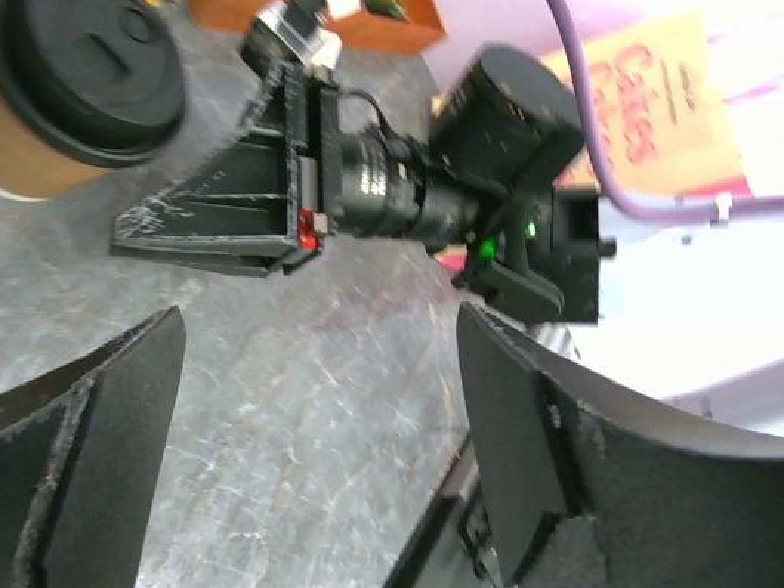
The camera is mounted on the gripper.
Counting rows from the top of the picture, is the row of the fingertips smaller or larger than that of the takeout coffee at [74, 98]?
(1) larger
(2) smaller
(1) larger
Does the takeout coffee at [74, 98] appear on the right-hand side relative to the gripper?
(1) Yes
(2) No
(2) No
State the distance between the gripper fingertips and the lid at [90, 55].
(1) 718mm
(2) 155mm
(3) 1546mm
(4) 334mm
(2) 155mm
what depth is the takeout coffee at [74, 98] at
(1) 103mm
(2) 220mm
(2) 220mm
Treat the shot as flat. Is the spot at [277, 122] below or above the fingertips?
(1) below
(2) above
(2) above
